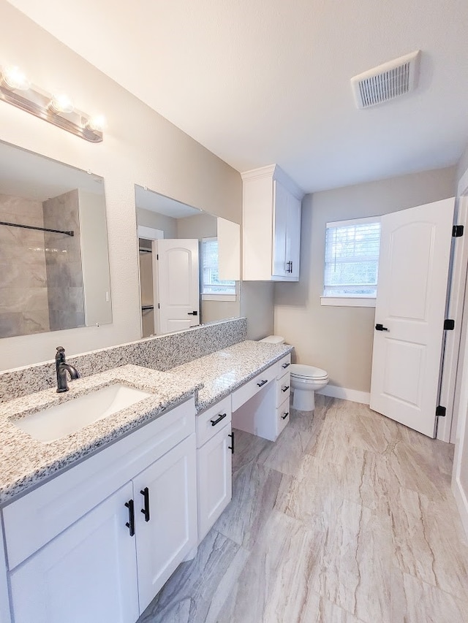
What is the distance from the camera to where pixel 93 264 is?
1.31m

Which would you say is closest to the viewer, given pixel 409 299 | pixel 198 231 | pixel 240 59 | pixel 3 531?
pixel 3 531

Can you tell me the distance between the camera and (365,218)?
2.69 m

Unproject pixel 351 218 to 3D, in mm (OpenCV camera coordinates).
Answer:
(1254, -992, 2762)

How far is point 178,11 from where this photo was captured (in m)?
1.00

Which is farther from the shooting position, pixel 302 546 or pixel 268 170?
pixel 268 170

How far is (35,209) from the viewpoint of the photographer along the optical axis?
110 cm

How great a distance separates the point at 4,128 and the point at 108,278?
686mm

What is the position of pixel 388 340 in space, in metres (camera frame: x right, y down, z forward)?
(1.50, 0.28, 2.51)

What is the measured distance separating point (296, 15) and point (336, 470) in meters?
2.52

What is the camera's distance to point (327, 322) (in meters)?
2.98

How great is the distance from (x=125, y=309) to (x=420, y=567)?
1.96 meters

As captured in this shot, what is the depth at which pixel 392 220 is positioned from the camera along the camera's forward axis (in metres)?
2.41

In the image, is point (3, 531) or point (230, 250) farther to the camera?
point (230, 250)

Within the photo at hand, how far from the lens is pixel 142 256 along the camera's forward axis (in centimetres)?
154

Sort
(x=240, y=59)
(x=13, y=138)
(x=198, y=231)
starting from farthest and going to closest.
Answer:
1. (x=198, y=231)
2. (x=240, y=59)
3. (x=13, y=138)

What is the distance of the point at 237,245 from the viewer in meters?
2.43

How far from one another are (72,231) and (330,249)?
2.54m

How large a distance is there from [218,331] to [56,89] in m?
1.67

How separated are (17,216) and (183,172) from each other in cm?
107

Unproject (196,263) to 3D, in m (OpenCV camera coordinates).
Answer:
(-0.29, -0.37, 1.98)

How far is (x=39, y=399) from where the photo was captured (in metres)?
1.02

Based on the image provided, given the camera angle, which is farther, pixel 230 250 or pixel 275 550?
pixel 230 250
